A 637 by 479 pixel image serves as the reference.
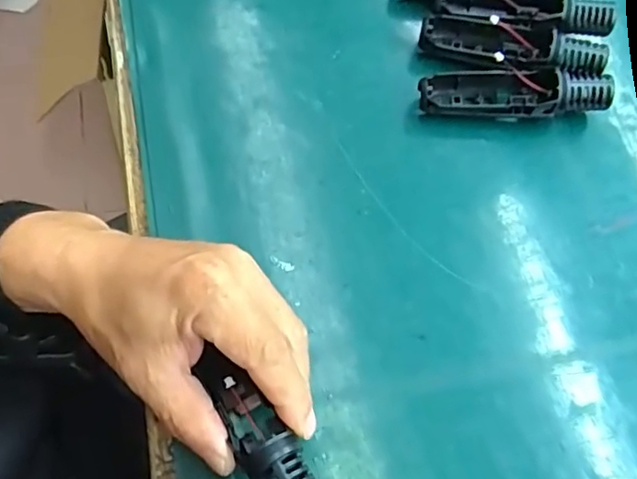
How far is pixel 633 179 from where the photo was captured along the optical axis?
373mm

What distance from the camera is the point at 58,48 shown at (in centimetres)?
144.3

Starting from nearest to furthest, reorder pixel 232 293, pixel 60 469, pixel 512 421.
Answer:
1. pixel 232 293
2. pixel 512 421
3. pixel 60 469

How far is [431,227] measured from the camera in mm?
355

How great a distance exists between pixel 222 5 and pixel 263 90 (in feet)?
0.253

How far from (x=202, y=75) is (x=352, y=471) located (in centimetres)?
26.6

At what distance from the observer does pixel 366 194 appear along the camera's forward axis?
1.197 feet

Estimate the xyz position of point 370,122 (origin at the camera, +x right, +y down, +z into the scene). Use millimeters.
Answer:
(35, -80, 388)

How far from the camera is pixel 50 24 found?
1423 mm

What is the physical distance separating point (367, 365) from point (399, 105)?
18.2 cm

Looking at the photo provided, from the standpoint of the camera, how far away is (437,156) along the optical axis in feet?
1.242

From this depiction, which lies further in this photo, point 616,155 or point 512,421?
point 616,155

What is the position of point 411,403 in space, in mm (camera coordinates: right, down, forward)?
(51, 90, 315)

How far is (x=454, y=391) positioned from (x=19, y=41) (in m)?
1.443

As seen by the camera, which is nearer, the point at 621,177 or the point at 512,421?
the point at 512,421

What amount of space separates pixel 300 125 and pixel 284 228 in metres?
0.077

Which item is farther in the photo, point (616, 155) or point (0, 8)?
point (0, 8)

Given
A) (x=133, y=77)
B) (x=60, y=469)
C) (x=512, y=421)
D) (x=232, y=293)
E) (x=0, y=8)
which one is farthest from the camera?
(x=0, y=8)

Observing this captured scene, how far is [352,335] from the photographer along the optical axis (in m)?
0.328

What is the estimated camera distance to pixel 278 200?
358 millimetres

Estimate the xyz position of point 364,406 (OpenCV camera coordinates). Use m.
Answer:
(0.025, 0.092, 0.315)

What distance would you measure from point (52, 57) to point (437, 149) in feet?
4.386

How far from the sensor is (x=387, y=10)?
1.402 ft
